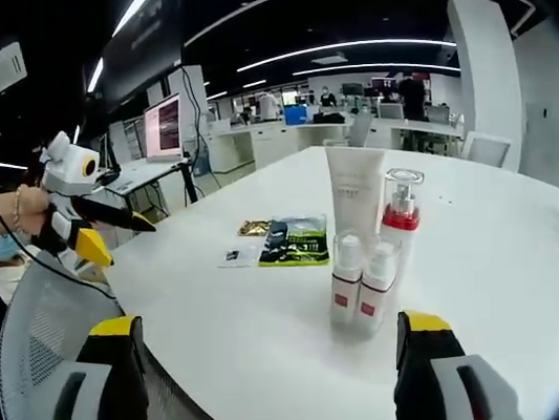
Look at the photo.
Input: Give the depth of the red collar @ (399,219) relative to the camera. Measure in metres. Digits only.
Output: 0.19
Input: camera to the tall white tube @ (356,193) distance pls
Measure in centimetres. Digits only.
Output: 22
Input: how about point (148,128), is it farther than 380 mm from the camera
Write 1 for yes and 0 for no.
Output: 1
